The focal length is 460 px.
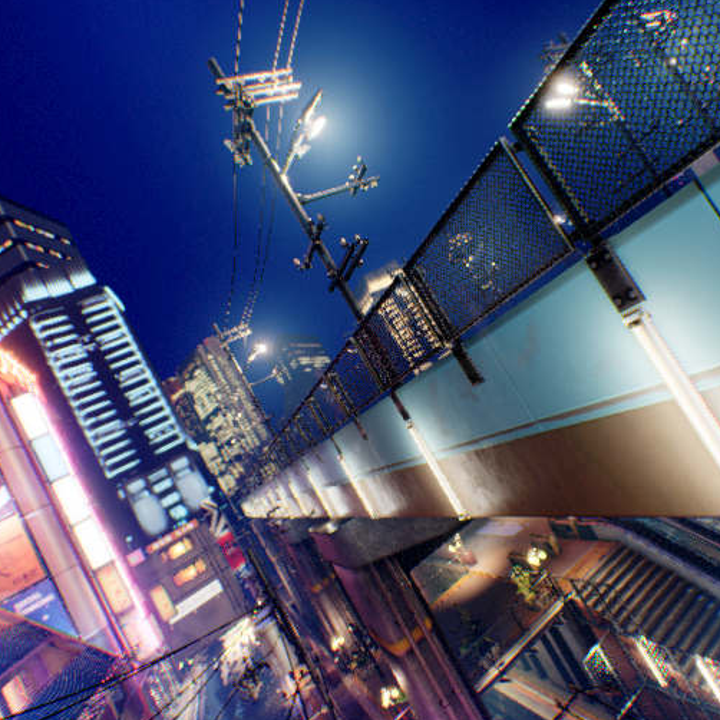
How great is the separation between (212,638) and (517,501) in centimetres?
5774

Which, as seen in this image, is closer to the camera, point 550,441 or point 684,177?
point 550,441

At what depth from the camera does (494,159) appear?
4.08m

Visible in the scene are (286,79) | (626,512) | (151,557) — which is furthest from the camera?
(151,557)

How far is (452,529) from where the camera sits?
1735cm

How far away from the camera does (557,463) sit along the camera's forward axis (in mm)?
5354

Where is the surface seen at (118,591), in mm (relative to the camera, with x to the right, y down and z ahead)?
(-16729, 16197, 33346)

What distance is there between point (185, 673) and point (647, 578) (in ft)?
145

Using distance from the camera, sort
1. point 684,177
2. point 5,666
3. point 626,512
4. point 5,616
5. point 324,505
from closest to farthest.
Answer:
point 626,512 < point 324,505 < point 5,666 < point 5,616 < point 684,177

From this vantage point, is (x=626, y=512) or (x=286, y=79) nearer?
(x=626, y=512)

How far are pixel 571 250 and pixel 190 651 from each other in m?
63.2

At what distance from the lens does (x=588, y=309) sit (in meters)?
4.03

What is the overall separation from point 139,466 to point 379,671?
7204cm

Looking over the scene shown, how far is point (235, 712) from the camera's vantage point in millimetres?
31059

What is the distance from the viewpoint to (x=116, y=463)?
3223 inches

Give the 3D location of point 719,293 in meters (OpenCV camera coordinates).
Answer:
(2.54, -0.47, 3.06)

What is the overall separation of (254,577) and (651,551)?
2318cm

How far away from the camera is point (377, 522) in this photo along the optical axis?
50.1 feet

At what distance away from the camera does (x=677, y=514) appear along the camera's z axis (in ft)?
13.7

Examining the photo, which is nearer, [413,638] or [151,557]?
[413,638]

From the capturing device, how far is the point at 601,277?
376 cm

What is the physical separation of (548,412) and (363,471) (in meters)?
7.38

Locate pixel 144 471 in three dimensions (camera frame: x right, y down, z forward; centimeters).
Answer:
(-3714, 1935, 8263)
